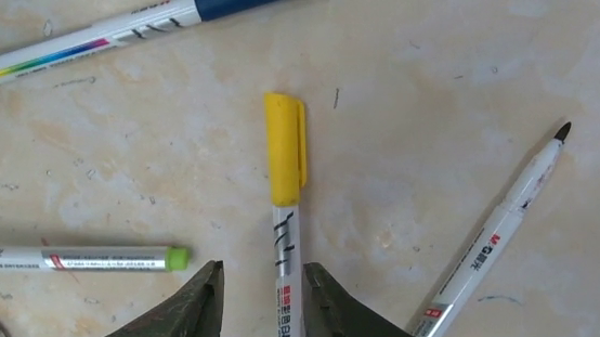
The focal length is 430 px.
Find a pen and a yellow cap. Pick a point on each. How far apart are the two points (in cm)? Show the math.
Pen: at (499, 228), depth ≈ 15.4 cm
Yellow cap: at (286, 119), depth ≈ 15.3 cm
Difference in the image plane ≈ 8.7 cm
Depth difference = 15.4 − 15.3 = 0.1 cm
Total distance = √(difference in the image plane² + depth difference²) = √(8.7² + 0.1²) = 8.7 cm
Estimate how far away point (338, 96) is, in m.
0.158
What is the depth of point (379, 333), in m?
0.083
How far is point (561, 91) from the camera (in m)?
0.148
